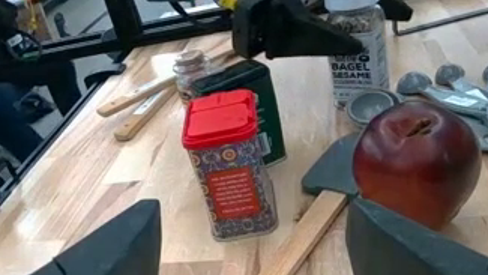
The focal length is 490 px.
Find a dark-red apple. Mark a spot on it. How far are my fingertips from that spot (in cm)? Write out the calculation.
Where the fingertips would meet: at (260, 229), depth ~ 10.9 cm
Dark-red apple: at (416, 160), depth ~ 25.2 cm
Ahead = object depth - fingertip depth = 25.2 - 10.9 = 14.3 cm
Right of the fingertips ~ 9.5 cm
Down from the fingertips ~ -1.1 cm
Straight-line distance = sqrt(ahead**2 + right**2 + down**2) = sqrt(14.3**2 + 9.5**2 + (-1.1)**2) = 17.2 cm
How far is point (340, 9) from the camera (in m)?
0.38
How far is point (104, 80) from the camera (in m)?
0.71
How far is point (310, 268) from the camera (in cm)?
28.7
